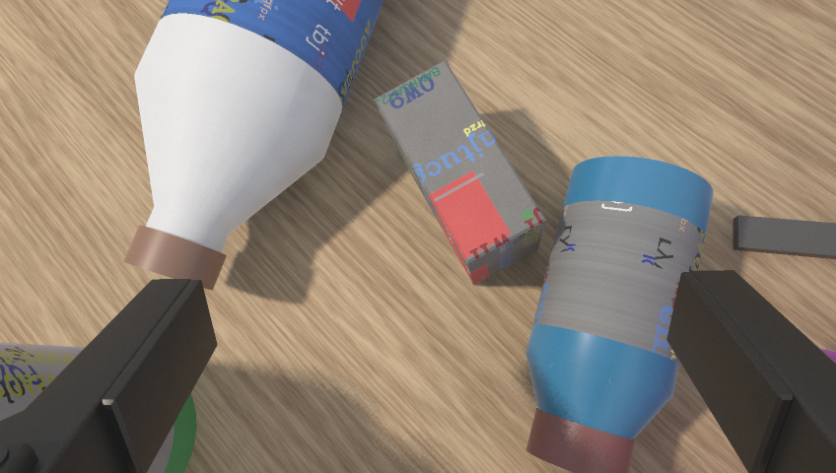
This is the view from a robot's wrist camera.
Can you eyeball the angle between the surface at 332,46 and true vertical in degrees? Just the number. 20
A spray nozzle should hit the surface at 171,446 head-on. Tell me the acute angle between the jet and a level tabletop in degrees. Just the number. 1
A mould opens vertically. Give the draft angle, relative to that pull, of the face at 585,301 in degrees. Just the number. 61
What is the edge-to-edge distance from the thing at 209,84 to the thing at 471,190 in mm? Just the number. 16
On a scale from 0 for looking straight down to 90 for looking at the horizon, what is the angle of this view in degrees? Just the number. 16
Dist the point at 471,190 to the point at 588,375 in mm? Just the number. 64
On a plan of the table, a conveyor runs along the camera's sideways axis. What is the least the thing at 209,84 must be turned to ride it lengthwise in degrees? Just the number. 72
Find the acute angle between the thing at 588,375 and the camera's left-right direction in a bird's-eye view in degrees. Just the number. 73
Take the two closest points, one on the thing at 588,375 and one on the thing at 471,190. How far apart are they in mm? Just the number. 4
